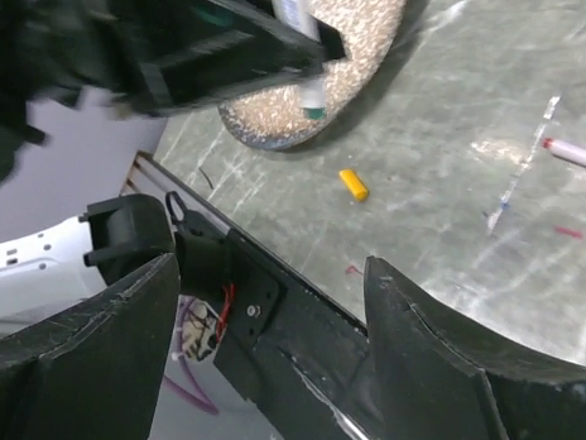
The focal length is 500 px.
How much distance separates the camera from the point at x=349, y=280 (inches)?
16.6 inches
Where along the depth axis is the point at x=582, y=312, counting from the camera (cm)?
29.6 centimeters
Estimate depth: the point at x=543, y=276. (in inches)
12.4 inches
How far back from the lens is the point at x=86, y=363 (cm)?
8.4 centimeters
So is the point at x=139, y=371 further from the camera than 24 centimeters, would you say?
Nope
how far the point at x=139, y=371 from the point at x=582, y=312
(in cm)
27.7 centimeters
